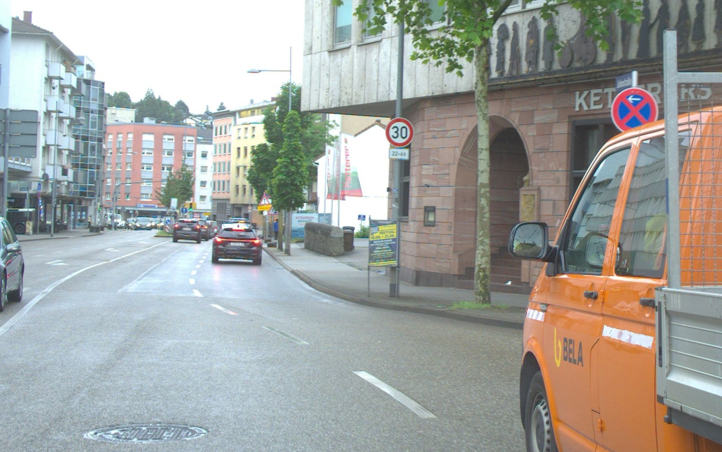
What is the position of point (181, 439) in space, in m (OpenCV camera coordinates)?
(-1.18, 1.39, 9.13)

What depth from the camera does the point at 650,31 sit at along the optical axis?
25.6 m

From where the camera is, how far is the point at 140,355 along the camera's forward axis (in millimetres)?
14315

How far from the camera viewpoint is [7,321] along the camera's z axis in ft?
59.9

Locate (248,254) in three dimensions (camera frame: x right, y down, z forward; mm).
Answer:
(-4140, 1032, 51167)

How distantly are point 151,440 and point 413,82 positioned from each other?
83.5ft

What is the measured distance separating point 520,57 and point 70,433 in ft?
70.5

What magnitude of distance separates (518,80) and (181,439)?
21.4 meters

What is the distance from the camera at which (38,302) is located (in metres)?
22.3

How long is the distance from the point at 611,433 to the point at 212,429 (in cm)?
415

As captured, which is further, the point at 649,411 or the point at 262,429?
the point at 262,429

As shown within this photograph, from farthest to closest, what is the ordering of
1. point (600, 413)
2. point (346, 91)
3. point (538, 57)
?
point (346, 91) → point (538, 57) → point (600, 413)

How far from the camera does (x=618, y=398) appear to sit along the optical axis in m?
5.77

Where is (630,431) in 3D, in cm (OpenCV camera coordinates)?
(109, 83, 563)

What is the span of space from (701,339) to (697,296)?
0.86 feet

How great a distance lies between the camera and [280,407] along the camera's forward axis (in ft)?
34.4

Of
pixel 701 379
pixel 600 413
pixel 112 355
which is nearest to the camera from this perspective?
pixel 701 379

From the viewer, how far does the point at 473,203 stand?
32.0 m

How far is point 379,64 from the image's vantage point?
35398 mm

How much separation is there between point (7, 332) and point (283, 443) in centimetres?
876

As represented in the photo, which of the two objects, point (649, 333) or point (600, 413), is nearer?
point (649, 333)

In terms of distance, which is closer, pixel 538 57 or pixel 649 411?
pixel 649 411

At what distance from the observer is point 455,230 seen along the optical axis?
32.5m
